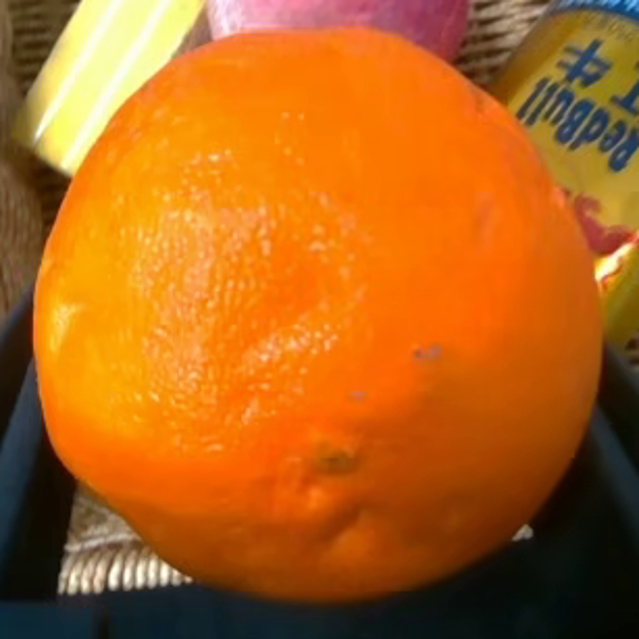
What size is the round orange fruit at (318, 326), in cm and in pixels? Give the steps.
True span ≈ 6.4 cm
Endpoints: (318, 32), (318, 600)
Apparent span = 600 - 32 = 568 px
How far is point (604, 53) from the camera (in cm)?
14.7
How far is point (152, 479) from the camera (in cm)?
7.0
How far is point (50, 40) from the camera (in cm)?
22.2
